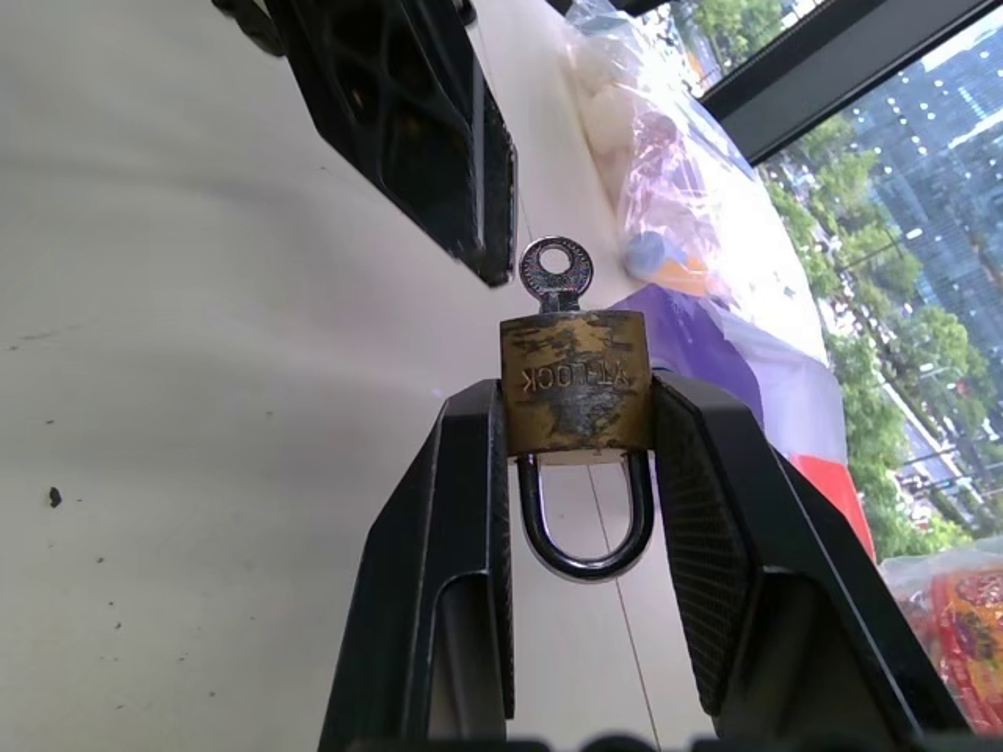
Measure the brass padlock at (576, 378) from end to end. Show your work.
True size ≈ 5.7 cm
Edges: (572, 242), (582, 579)
Apparent size = √((582 - 572)² + (579 - 242)²) = 337 px
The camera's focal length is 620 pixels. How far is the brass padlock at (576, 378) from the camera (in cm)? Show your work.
Distance = focal length · true size / apparent size = 620 · 5.7 / 337 = 10.5 cm
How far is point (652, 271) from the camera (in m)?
0.448
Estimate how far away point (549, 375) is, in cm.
9.6
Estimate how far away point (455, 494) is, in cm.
6.9
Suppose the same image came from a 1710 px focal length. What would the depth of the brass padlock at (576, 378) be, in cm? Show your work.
Distance = focal length · true size / apparent size = 1710 · 5.7 / 337 = 28.9 cm
